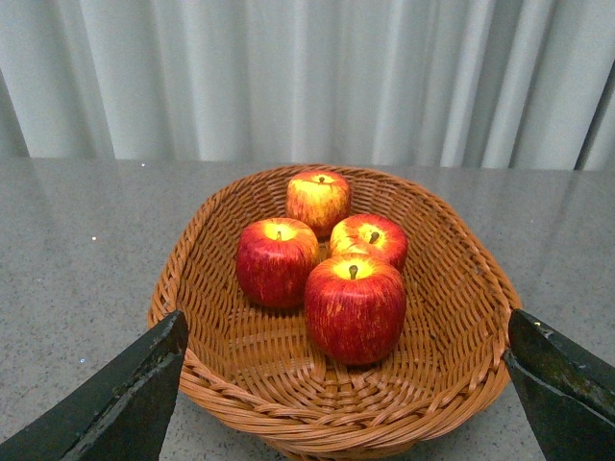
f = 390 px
For the fingers to point straight at the apple basket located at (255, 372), how much horizontal and vertical travel is needed?
A) left: 4.4 centimetres; up: 14.0 centimetres B) right: 4.4 centimetres; down: 14.0 centimetres C) right: 4.4 centimetres; up: 14.0 centimetres D) left: 4.4 centimetres; down: 14.0 centimetres
D
